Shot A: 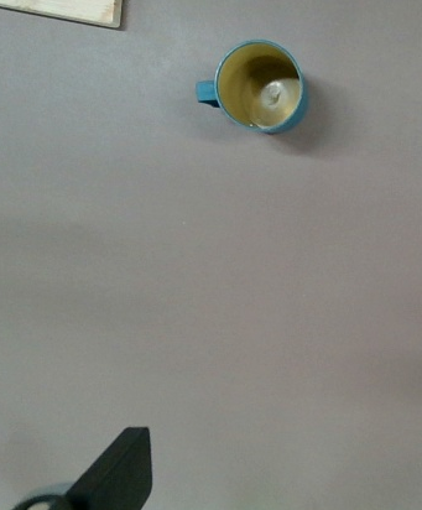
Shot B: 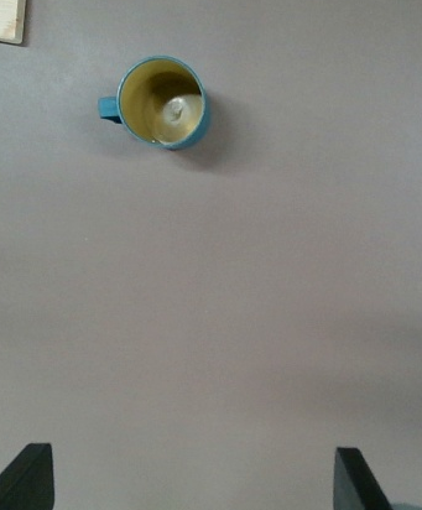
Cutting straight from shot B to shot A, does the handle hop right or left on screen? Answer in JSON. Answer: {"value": "right"}
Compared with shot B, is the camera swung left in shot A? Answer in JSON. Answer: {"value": "yes"}
